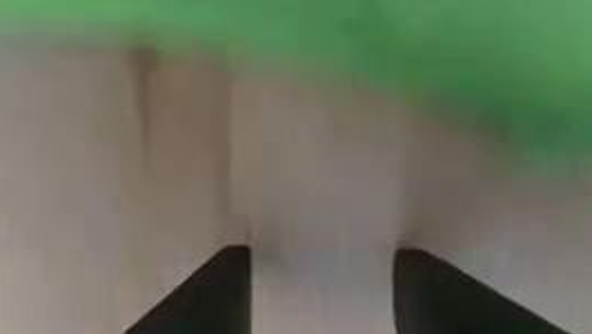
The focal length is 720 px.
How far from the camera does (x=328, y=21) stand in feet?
0.313

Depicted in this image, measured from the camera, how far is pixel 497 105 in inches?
3.92

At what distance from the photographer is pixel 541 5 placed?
3.53 inches

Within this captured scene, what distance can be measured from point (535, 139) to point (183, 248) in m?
0.056

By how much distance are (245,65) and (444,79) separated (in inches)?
1.07

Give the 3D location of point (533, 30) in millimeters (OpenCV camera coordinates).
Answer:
(29, -17, 91)

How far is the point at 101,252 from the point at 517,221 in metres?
0.067

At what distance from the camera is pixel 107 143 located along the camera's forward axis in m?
0.108

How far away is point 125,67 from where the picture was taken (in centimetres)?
10.2

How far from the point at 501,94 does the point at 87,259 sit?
0.071 m

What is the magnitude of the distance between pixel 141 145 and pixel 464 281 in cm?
5.1

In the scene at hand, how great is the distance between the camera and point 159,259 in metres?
0.118

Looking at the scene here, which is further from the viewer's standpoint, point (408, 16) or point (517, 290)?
point (517, 290)

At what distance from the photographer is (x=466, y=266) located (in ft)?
0.374

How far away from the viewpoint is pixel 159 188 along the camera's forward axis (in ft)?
0.367

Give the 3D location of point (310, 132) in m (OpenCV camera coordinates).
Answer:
(0.002, -0.005, 0.105)

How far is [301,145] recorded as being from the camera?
0.106 meters

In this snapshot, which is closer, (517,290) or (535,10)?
(535,10)

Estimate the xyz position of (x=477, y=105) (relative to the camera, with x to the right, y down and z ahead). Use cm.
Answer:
(2.5, -0.8, 10.0)
